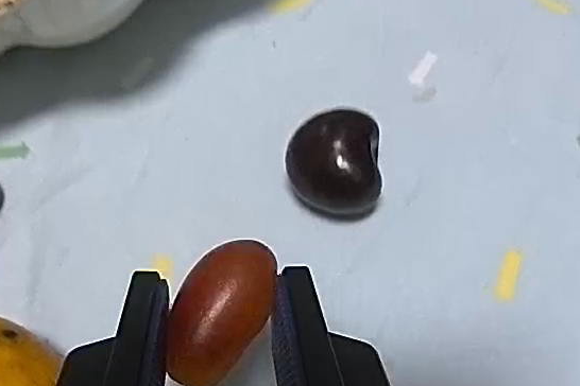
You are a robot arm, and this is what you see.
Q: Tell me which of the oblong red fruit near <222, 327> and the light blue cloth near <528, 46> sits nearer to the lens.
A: That would be the oblong red fruit.
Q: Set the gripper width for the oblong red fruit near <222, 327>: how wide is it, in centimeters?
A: About 1.6 cm, judging by the image.
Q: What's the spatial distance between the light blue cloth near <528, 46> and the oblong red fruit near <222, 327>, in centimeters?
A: Approximately 16.1 cm.
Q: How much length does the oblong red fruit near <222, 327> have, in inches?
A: close to 1.2 in
